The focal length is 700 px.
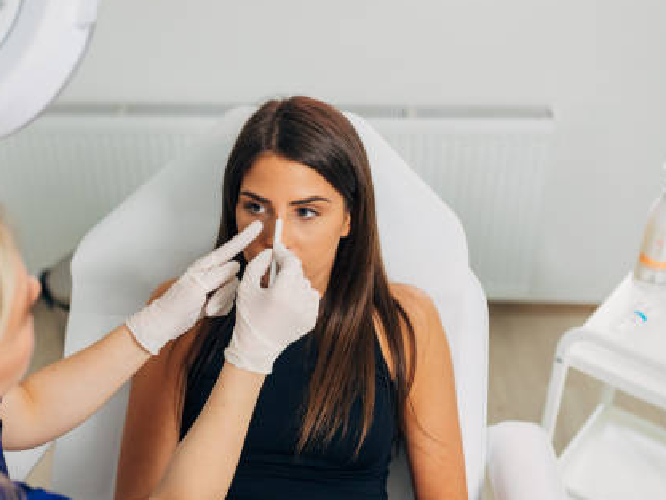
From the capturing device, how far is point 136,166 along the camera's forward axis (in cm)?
214

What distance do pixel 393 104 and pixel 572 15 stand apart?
529 millimetres

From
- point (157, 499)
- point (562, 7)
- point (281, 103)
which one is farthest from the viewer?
point (562, 7)

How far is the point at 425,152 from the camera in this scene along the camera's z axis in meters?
2.09

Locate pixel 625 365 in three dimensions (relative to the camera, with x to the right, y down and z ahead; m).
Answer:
(0.56, 0.22, 1.41)

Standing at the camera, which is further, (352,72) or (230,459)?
(352,72)

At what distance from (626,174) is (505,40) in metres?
0.58

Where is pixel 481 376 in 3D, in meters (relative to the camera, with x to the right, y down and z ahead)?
(0.27, 0.23, 1.30)

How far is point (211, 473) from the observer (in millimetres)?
867

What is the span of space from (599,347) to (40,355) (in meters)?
1.71

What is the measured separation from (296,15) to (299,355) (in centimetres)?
114

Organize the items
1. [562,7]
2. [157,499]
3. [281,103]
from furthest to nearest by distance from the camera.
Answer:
[562,7]
[281,103]
[157,499]

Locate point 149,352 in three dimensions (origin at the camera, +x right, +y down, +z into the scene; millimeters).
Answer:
(-275, 153, 1035)

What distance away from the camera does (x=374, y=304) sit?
4.09 feet

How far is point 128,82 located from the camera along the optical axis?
2096 mm

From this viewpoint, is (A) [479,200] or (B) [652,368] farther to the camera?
(A) [479,200]

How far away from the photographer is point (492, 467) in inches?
46.8

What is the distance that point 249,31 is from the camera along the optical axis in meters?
2.00

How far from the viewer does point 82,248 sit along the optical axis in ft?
4.36

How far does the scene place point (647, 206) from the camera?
2262 millimetres

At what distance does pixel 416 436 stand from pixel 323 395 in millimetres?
175

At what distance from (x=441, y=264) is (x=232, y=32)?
1.05m
